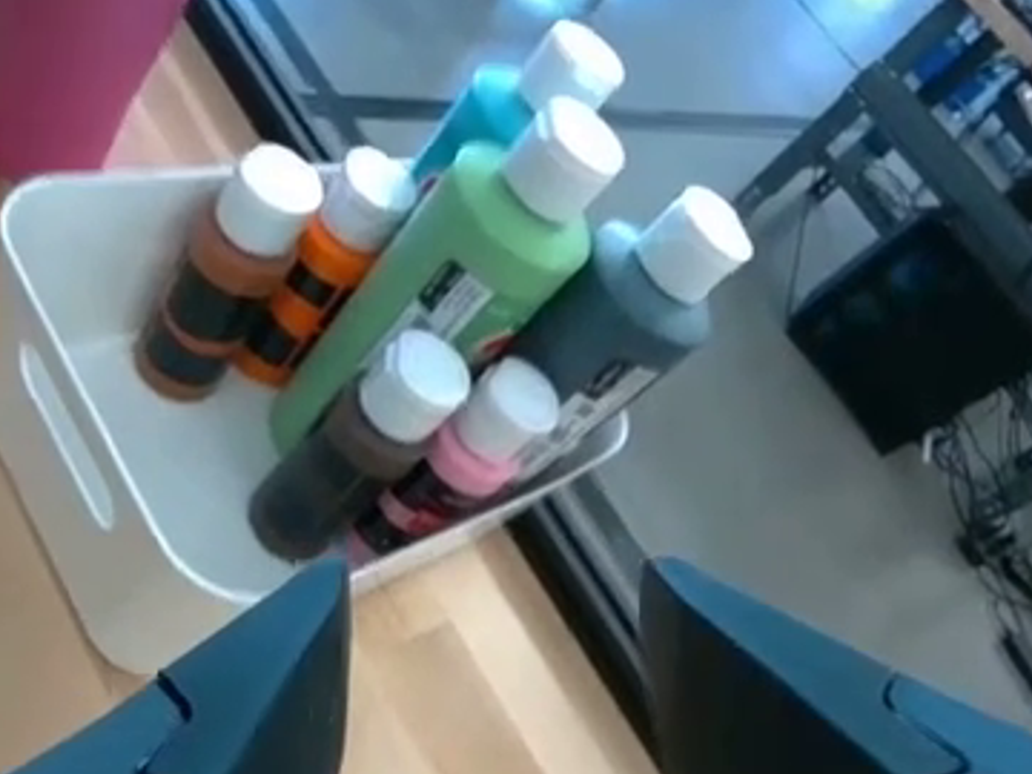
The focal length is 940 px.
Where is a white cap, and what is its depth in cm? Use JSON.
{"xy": [692, 245], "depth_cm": 27.1}
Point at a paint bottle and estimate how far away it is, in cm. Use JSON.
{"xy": [245, 230], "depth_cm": 28.5}
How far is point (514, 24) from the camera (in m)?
2.76
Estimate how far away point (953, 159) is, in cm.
235.1
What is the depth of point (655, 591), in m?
0.11
